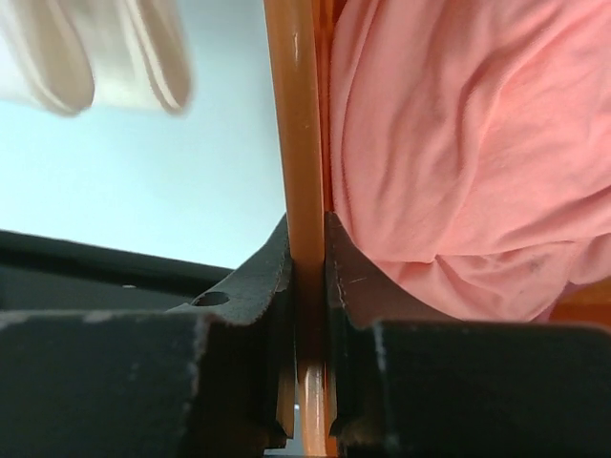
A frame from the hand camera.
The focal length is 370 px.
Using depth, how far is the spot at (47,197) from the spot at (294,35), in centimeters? Approx. 29.1 centimeters
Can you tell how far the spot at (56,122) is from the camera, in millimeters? Approx. 266 millimeters
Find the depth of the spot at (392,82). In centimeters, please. Approx. 20.8 centimeters
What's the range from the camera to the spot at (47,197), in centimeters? Approx. 28.8 centimeters
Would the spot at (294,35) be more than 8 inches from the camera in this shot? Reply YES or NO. NO
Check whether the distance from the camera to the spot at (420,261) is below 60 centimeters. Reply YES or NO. YES
